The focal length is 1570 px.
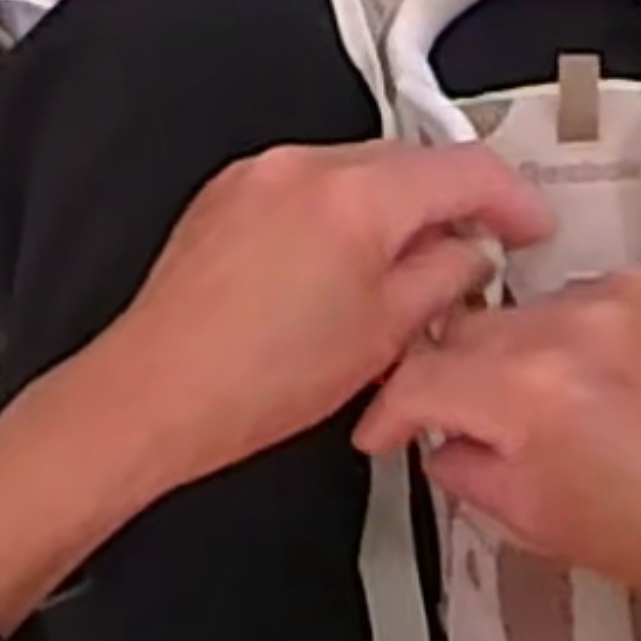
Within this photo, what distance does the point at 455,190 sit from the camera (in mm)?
399

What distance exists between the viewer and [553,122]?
0.44m

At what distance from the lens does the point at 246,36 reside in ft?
1.55

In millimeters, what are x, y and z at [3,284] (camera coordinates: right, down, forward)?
(-100, -12, 497)

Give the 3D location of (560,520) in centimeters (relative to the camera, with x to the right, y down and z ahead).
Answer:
(5.6, 4.7, 37.8)

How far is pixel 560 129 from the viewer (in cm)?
43.5

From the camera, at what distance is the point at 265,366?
37.7 centimetres

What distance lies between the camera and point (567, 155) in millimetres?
435

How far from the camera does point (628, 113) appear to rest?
43.3cm

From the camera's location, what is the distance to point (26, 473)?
1.214ft

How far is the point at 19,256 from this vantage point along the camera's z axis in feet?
1.61
